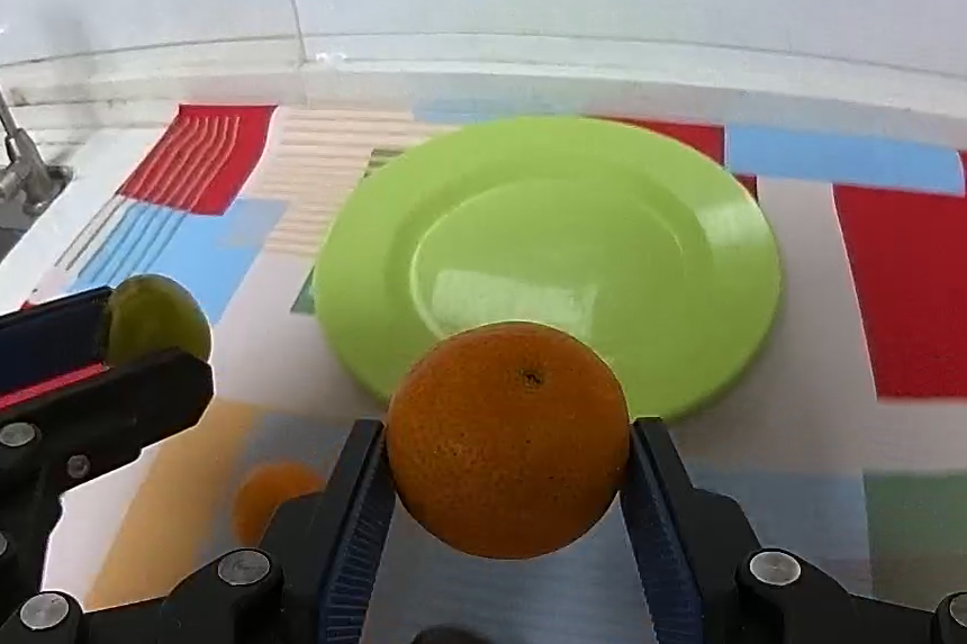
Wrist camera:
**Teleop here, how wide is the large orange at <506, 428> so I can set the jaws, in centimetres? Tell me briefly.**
Probably around 3.8 centimetres.

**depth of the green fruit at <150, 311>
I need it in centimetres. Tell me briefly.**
13.6 centimetres.

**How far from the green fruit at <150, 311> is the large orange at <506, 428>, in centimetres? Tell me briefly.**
Somewhere around 8.6 centimetres.

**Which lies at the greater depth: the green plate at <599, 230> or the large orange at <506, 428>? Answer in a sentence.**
The farther one is the green plate.

